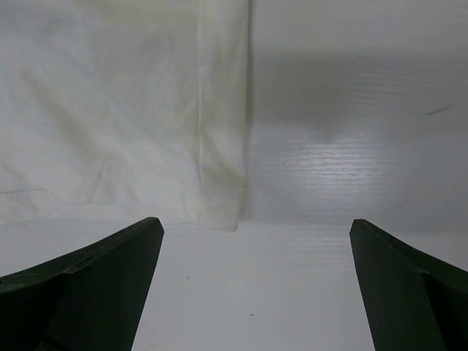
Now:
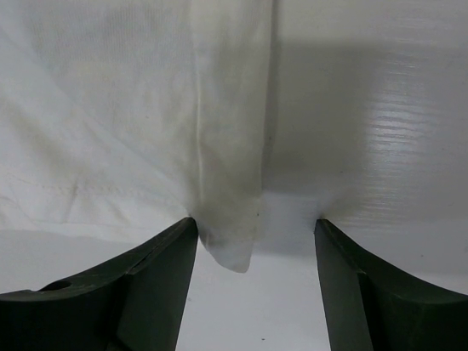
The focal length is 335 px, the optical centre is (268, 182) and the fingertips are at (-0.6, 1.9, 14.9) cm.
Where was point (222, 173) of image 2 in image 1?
[216, 153]
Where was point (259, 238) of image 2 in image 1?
[245, 205]
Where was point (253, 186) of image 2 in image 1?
[238, 164]
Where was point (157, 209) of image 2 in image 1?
[163, 188]
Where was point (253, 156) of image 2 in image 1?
[237, 140]
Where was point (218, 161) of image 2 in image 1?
[213, 143]
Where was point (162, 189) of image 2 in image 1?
[168, 170]
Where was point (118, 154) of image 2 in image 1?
[138, 142]
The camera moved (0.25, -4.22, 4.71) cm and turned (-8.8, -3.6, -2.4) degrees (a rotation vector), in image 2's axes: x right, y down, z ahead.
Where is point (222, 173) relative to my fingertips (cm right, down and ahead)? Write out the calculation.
Match in image 1: (216, 153)
Lens distortion: small
Without the rotation = (216, 153) rotated by (8.8, 3.6, 2.4) degrees = (239, 99)
Disparity in y = 99 - 173 = -74 px
Pixels from centre = 99 - 182 = -83 px
Depth = (focal length * move down - pixels from centre * move ahead) / disparity = (335 * (-4.22) - (-83) * 4.71) / (-74) = (-1413.7 - (-390.93)) / (-74) = -1022.77 / (-74) = 13.8 cm
Right of the camera = (x - centre x) * depth / focal length = (222 - 268) * 13.8 / 335 = -1.9 cm
Down from the camera = (y - centre y) * depth / focal length = (173 - 182) * 13.8 / 335 = -0.4 cm
Offset = (right, down, depth) - fingertips = (-1.9, -0.4, 13.8) - (-0.6, 1.9, 14.9) = (-1.3, -2.3, -1.1) cm
Would the fingertips close on that exact spot? no
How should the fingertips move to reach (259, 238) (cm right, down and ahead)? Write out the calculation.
Match in image 1: (245, 205)
Lens distortion: small
Without the rotation = (245, 205) rotated by (8.8, 3.6, 2.4) degrees = (266, 153)
Disparity in y = 153 - 238 = -85 px
Pixels from centre = 153 - 182 = -29 px
Depth = (focal length * move down - pixels from centre * move ahead) / disparity = (335 * (-4.22) - (-29) * 4.71) / (-85) = (-1413.7 - (-136.59)) / (-85) = -1277.11 / (-85) = 15.0 cm
Right of the camera = (x - centre x) * depth / focal length = (259 - 268) * 15.0 / 335 = -0.4 cm
Down from the camera = (y - centre y) * depth / focal length = (238 - 182) * 15.0 / 335 = 2.5 cm
Offset = (right, down, depth) - fingertips = (-0.4, 2.5, 15.0) - (-0.6, 1.9, 14.9) = (0.2, 0.6, 0.1) cm
Would the fingertips close on that exact spot? yes
